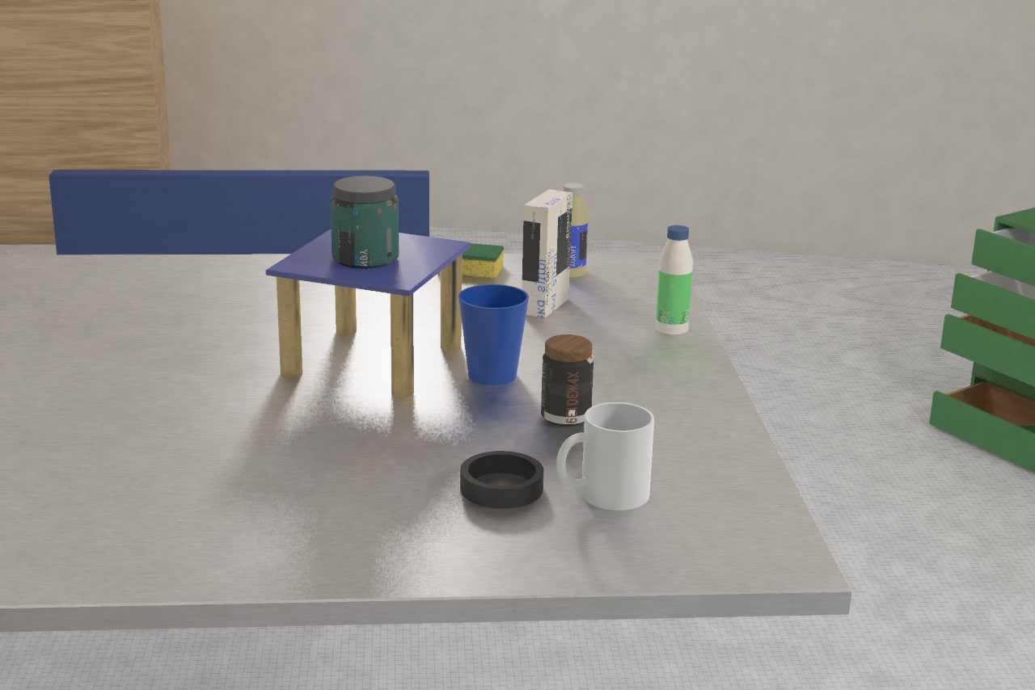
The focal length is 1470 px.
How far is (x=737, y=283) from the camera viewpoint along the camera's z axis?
411.5cm

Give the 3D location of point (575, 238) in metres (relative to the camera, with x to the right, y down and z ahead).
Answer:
(0.090, -0.165, 2.290)

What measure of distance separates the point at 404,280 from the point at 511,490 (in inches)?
14.32

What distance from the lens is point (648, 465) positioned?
5.304 feet

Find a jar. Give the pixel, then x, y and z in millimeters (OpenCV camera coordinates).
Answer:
(365, 222), at (-192, -154, 1853)

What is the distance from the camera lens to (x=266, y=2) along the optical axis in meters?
4.37

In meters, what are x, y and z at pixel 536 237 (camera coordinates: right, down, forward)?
(0.027, -0.153, 2.105)

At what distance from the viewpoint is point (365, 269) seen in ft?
6.17

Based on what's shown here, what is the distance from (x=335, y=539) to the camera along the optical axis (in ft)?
5.06

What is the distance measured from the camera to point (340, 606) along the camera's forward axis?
4.718 feet

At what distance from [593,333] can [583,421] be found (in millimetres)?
309

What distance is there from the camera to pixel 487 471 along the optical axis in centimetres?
168.5

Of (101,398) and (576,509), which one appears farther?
(101,398)

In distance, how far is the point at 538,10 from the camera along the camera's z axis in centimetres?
423.7

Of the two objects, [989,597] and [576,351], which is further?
[989,597]

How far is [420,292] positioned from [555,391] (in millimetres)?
504

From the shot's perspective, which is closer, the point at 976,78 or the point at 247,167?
the point at 976,78

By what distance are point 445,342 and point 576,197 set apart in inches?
15.41
